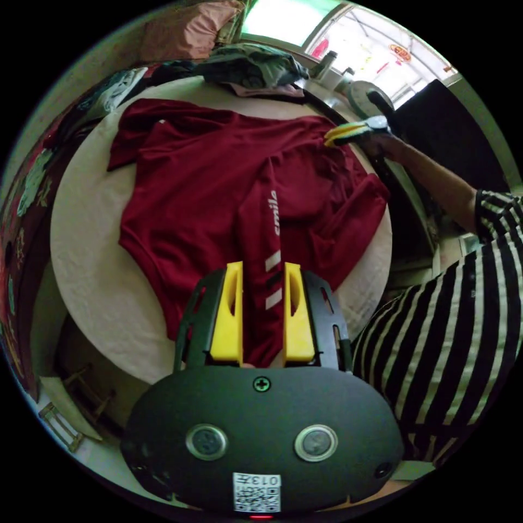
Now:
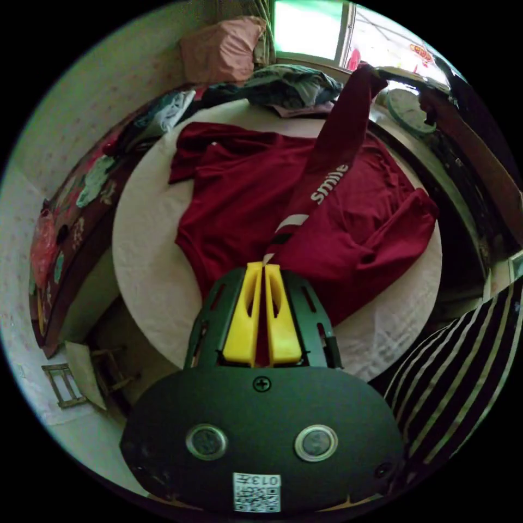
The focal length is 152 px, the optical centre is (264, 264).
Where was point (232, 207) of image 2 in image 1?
[183, 194]
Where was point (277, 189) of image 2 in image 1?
[233, 172]
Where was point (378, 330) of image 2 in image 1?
[343, 306]
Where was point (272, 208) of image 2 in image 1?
[229, 193]
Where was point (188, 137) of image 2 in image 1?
[132, 115]
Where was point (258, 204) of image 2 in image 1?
[212, 189]
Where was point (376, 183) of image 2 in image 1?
[332, 167]
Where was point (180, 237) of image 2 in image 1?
[124, 236]
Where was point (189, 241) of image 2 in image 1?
[136, 239]
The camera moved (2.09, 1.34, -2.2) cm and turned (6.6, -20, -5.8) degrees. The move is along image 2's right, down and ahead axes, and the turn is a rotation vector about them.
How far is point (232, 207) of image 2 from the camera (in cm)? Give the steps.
Match in image 1: (183, 194)
Lens distortion: too large to triangulate
Depth ≈ 25.7 cm
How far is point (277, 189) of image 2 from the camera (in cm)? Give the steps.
Match in image 1: (233, 172)
Lens distortion: too large to triangulate
Depth ≈ 26.7 cm
